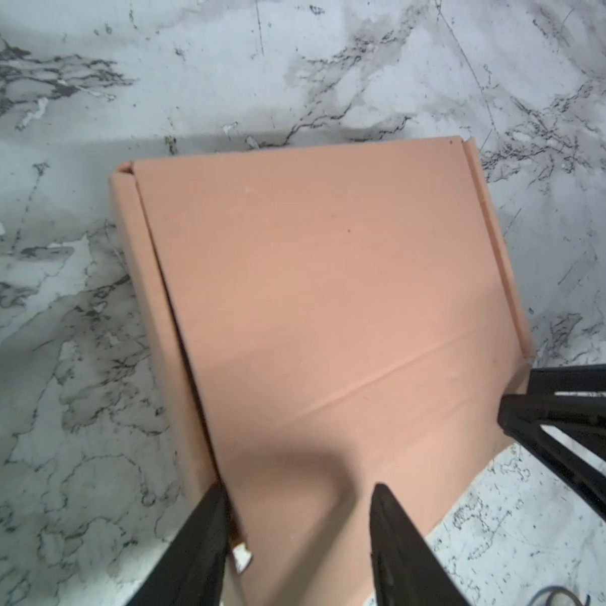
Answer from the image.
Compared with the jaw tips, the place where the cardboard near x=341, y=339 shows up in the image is higher.
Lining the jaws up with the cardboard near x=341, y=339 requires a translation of 0.6 in to the right and 1.3 in up.
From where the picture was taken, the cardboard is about 4.0 in away.
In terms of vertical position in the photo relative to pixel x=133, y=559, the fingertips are further up.
